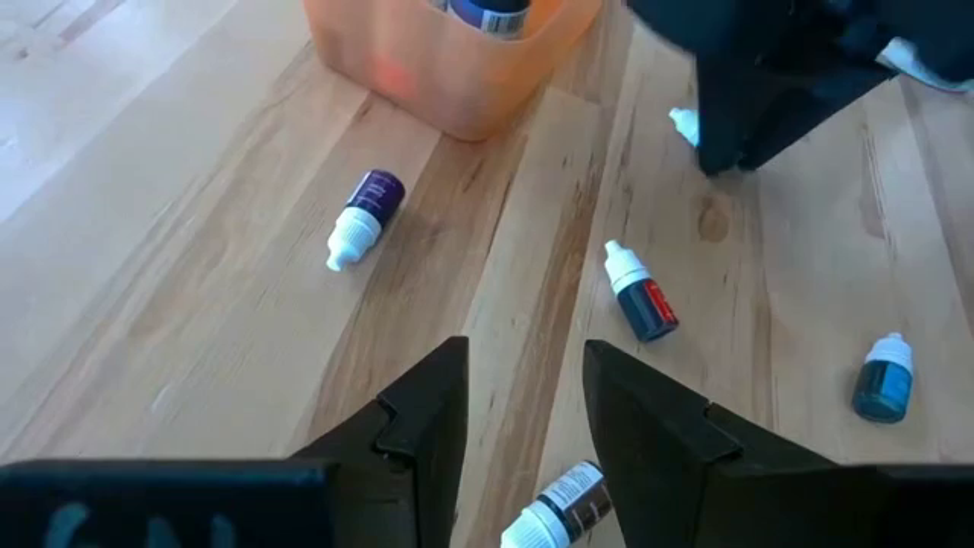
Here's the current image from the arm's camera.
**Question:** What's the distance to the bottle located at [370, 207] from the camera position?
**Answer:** It's about 206 mm away.

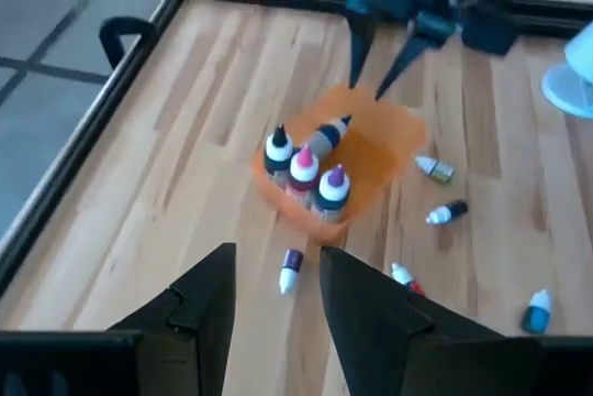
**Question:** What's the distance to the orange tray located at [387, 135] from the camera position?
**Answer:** It's about 491 mm away.

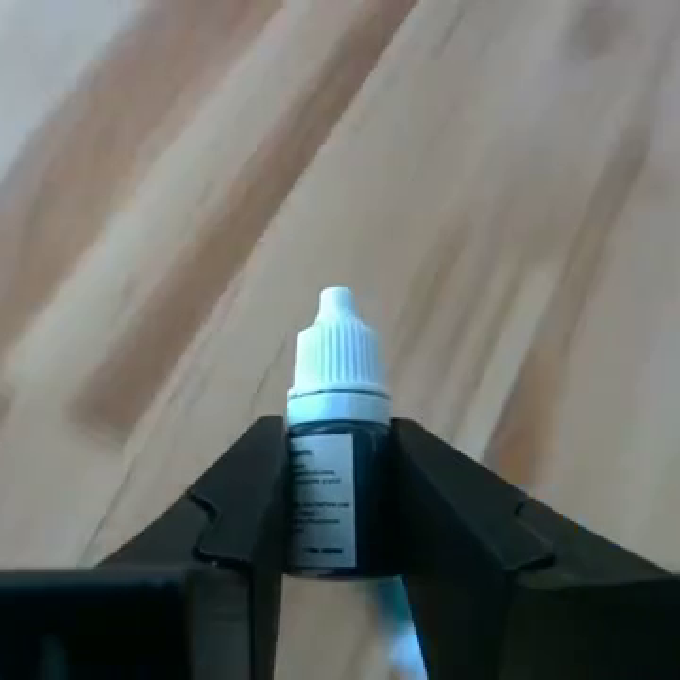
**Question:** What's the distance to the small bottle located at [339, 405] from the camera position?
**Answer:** It's about 100 mm away.

